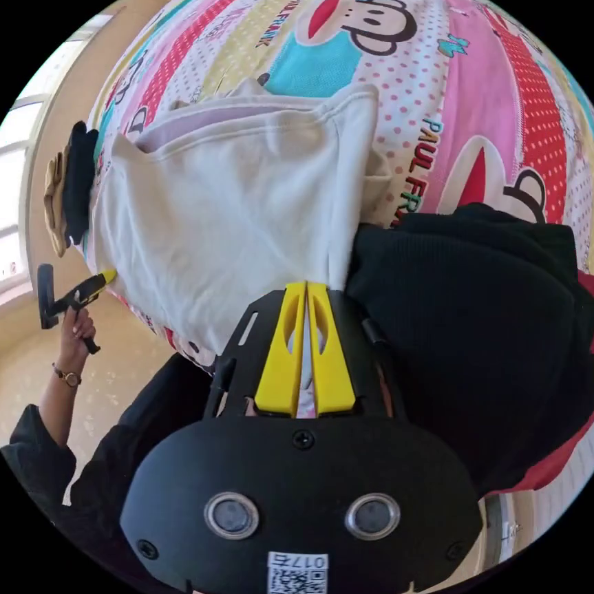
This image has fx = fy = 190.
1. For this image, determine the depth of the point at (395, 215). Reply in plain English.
That's 14.9cm.
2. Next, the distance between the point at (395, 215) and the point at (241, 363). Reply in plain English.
Roughly 16.6cm in a straight line.
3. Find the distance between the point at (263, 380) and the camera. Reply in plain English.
Approximately 6.8cm.
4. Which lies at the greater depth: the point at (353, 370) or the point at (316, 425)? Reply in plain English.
The point at (353, 370), by depth.
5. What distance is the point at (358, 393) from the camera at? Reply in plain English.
Around 6.3cm.
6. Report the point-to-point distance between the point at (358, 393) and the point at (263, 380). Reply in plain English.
Just about 3.5cm.
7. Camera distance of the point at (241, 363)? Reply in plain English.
It's about 7.3cm away.
